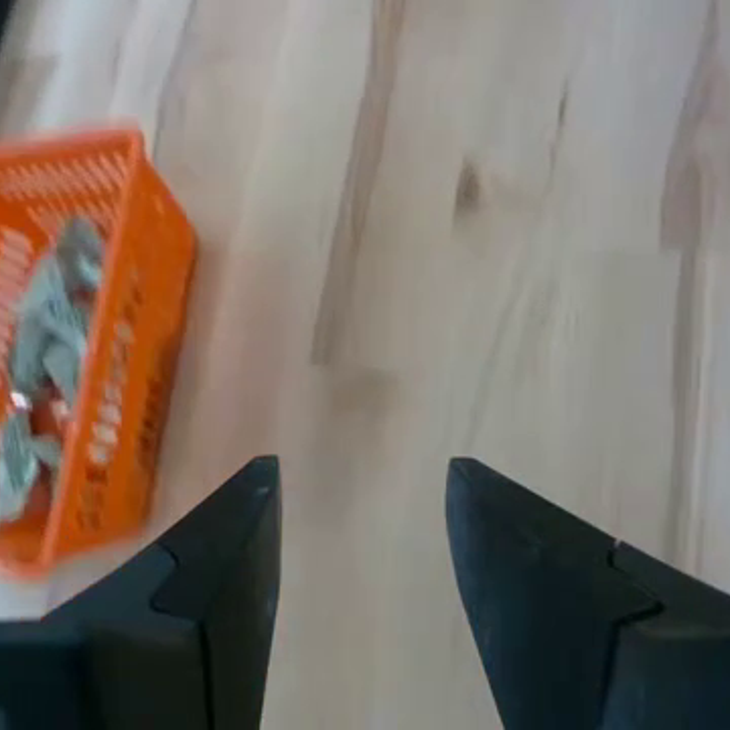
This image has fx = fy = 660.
What is the Euclidean distance from the gripper fingertips to the orange basket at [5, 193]? Answer in inches.

Roughly 9.2 inches.

